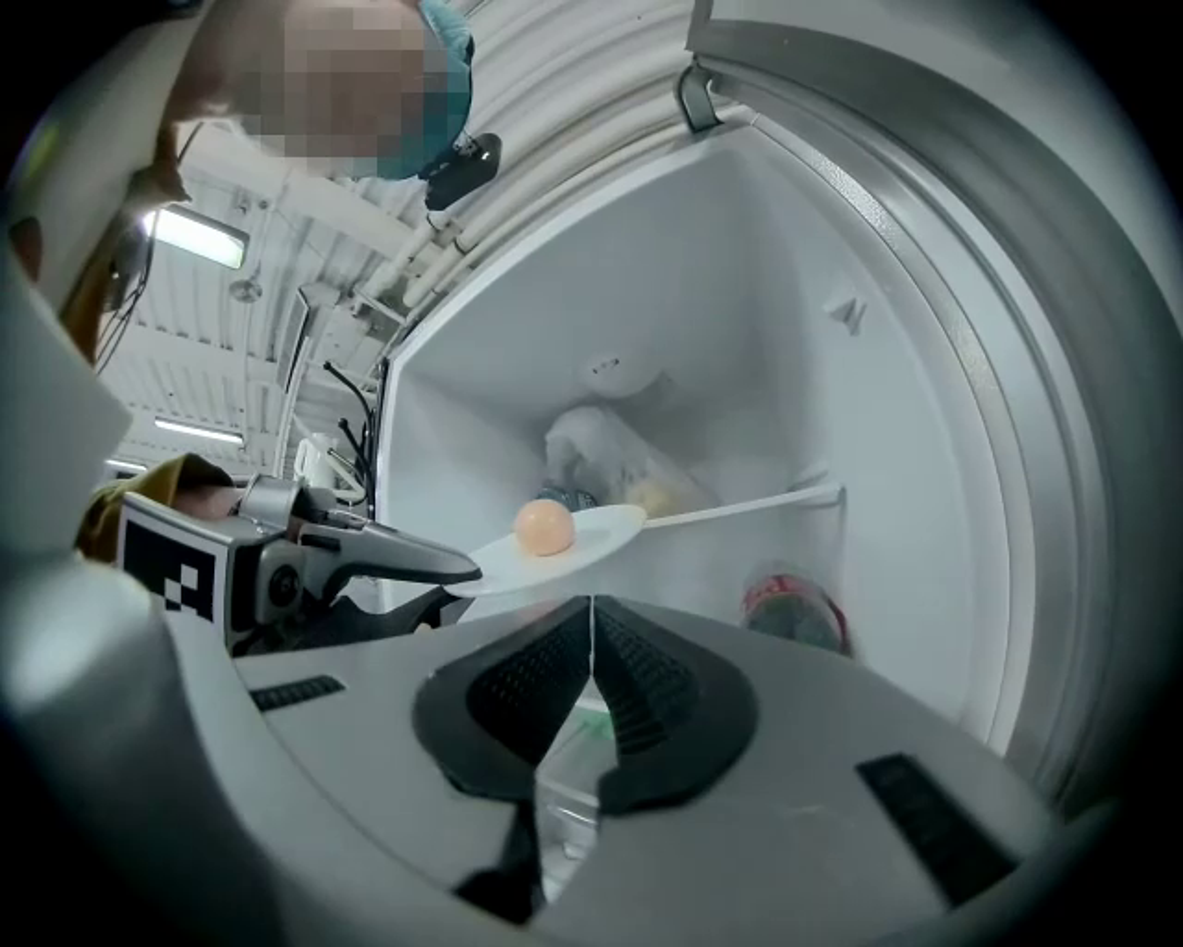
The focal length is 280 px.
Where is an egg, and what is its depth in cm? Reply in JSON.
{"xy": [544, 528], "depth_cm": 19.2}
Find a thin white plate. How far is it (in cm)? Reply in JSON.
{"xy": [605, 528], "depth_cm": 21.1}
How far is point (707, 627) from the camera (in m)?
0.077
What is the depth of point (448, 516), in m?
0.324
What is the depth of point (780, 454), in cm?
41.7
